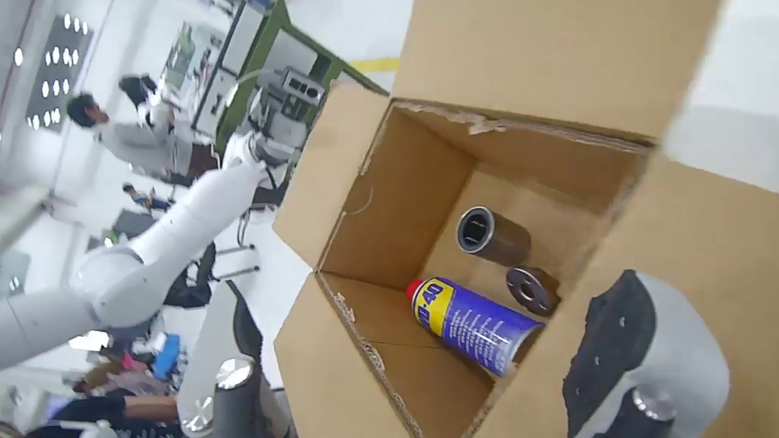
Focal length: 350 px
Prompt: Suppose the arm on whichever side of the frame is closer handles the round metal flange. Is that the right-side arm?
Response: yes

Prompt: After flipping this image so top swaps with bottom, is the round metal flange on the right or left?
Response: right

